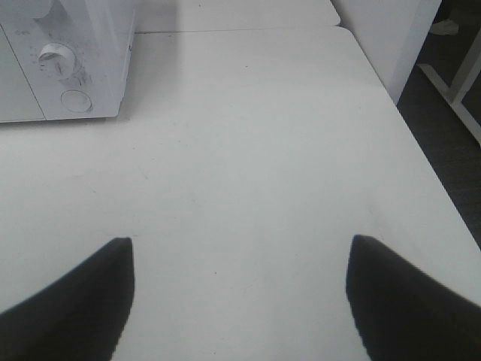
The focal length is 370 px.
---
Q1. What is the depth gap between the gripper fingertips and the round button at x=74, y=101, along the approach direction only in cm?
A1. 37.9

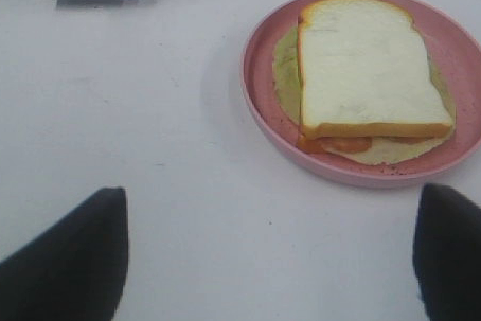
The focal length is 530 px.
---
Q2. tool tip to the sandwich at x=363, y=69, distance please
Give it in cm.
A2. 30.1

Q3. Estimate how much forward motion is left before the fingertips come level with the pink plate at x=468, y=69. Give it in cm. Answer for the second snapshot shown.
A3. 32.7

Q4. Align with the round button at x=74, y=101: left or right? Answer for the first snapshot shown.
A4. left

